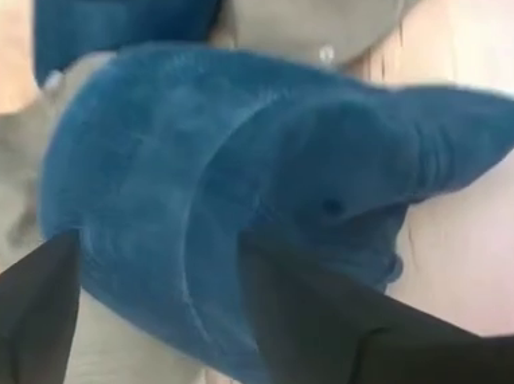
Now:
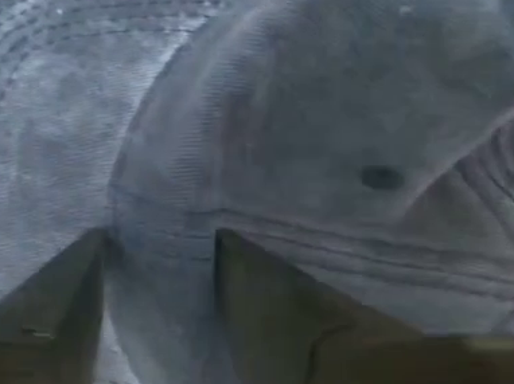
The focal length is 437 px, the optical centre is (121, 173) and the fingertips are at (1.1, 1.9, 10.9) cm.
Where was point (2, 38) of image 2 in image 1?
[164, 73]
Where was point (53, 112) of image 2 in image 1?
[187, 117]
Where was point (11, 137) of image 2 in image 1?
[158, 124]
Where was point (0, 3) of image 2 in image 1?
[164, 55]
